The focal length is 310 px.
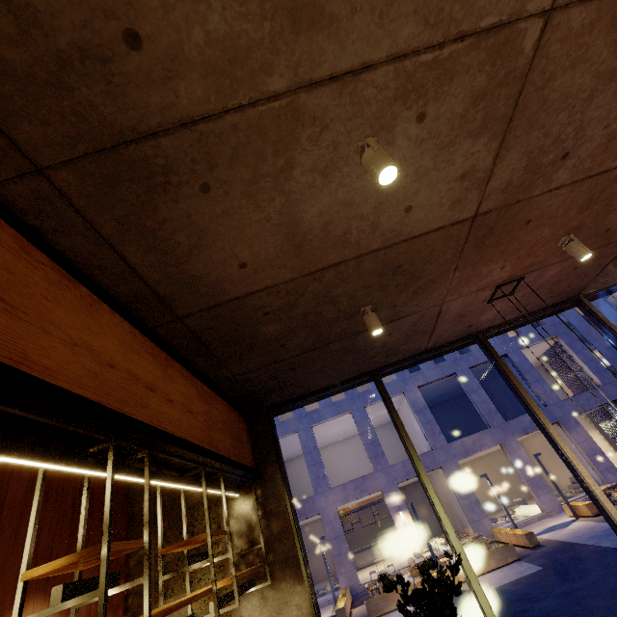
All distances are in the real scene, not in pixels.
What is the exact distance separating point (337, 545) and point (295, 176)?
21294mm

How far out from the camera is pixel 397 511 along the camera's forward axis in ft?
59.4

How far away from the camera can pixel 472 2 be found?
5.38ft

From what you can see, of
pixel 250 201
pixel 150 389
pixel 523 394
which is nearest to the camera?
pixel 250 201

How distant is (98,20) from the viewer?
129cm

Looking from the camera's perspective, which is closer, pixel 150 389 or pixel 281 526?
pixel 150 389

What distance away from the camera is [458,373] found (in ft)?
72.1

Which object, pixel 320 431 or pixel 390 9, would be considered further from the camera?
pixel 320 431

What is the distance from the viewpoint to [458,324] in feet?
16.4

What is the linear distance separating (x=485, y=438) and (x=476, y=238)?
20.7 meters

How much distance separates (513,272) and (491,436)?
64.5ft

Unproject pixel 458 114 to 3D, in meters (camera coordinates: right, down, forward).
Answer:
(1.03, -1.33, 2.12)

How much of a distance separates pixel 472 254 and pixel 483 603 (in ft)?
13.5

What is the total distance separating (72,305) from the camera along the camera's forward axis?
2047mm

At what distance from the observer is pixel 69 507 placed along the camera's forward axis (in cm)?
383

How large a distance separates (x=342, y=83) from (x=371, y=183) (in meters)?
0.74

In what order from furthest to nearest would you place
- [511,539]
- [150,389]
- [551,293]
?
[511,539] → [551,293] → [150,389]

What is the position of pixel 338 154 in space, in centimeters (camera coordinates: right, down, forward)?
(20, -104, 208)

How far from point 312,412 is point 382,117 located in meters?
21.8

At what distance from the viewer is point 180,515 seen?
4621mm

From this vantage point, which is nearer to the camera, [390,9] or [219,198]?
[390,9]

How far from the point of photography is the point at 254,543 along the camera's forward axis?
429 cm

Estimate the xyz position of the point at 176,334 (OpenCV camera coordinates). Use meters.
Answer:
(-1.30, 0.25, 3.04)
